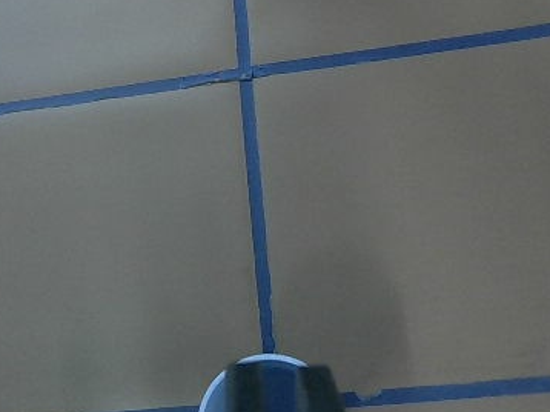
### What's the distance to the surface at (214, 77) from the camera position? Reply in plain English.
The surface at (214, 77) sits 21 inches from the camera.

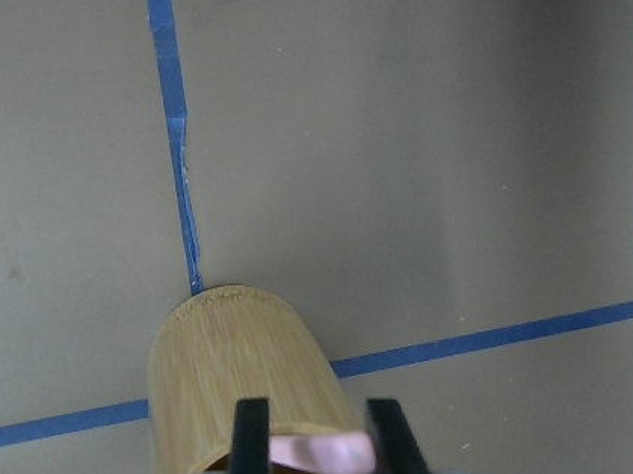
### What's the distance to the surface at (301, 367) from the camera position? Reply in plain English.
The surface at (301, 367) sits 10 inches from the camera.

